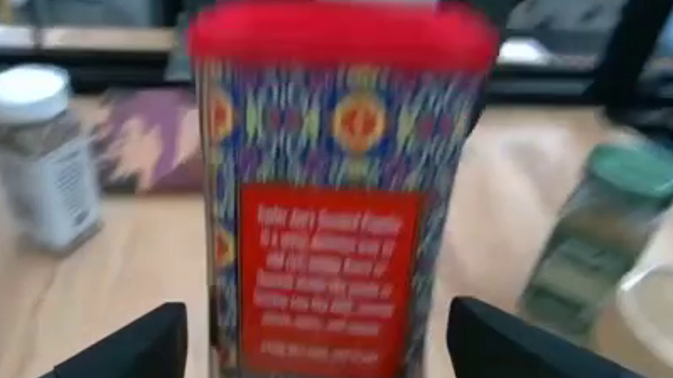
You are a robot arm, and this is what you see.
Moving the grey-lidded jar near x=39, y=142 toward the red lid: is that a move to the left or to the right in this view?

right

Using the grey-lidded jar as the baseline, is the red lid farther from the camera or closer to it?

closer

